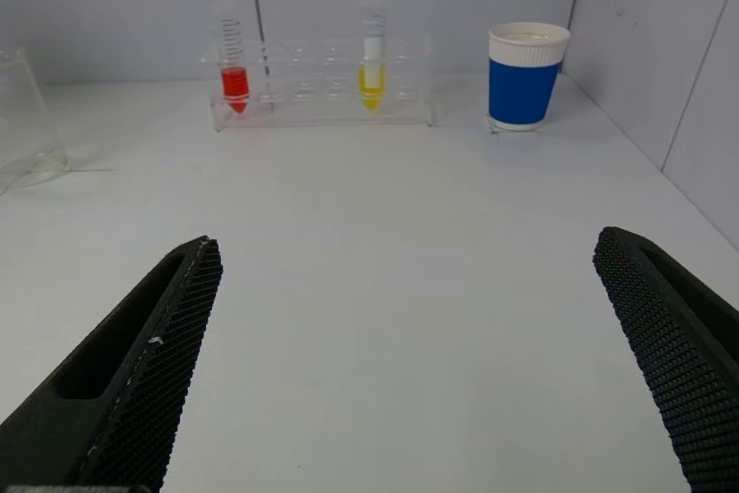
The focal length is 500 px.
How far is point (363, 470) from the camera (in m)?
0.23
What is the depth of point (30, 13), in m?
0.62
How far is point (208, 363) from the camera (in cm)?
28.2
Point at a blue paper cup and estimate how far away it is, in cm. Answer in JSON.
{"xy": [527, 45], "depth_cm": 45.5}
